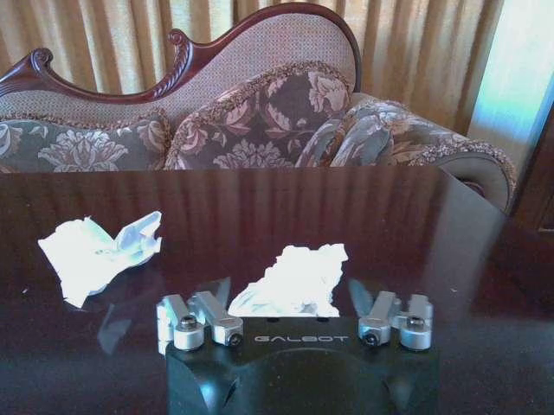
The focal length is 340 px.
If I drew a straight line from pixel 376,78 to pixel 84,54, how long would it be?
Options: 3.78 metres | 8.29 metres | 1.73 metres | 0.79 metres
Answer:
1.73 metres
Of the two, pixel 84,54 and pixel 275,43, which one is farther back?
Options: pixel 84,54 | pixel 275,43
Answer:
pixel 84,54
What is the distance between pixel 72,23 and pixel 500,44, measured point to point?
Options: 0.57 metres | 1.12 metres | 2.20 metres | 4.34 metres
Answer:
2.20 metres
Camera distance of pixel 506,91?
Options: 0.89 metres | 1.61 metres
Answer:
1.61 metres
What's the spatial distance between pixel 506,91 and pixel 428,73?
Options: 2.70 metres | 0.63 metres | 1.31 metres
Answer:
0.63 metres
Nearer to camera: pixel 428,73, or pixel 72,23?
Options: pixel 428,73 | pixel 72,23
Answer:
pixel 72,23
